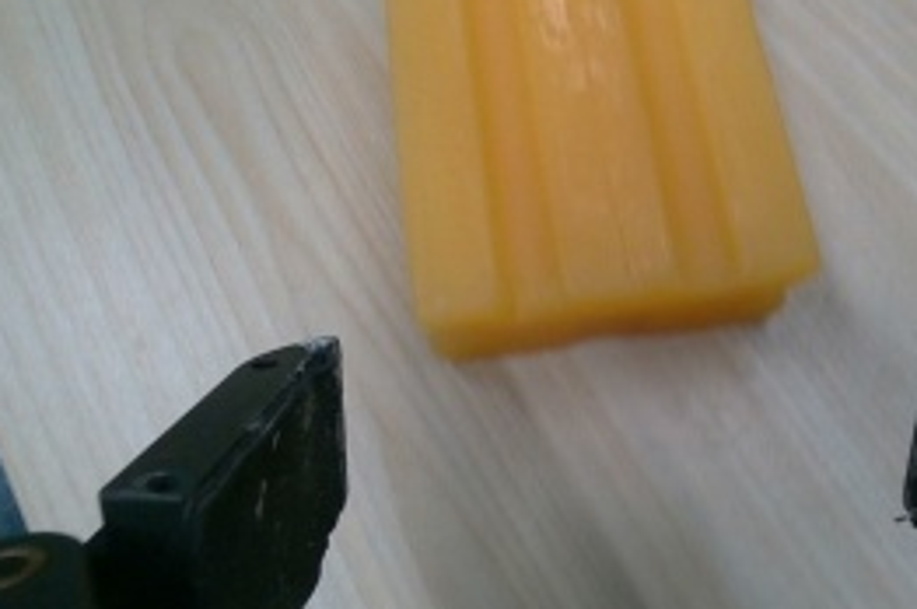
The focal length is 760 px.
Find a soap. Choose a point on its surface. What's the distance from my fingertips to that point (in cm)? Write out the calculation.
Where the fingertips would meet: pixel (611, 369), depth ~ 11.2 cm
Soap: pixel (607, 218), depth ~ 13.7 cm
Forward = object depth - fingertip depth = 13.7 - 11.2 = 2.5 cm
Right of the fingertips ~ 0.1 cm
Down from the fingertips ~ -2.6 cm
Total distance = sqrt(forward**2 + right**2 + down**2) = sqrt(2.5**2 + 0.1**2 + (-2.6)**2) = 3.6 cm
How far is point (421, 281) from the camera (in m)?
0.133
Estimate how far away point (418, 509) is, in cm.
15.0
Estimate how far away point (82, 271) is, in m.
0.164
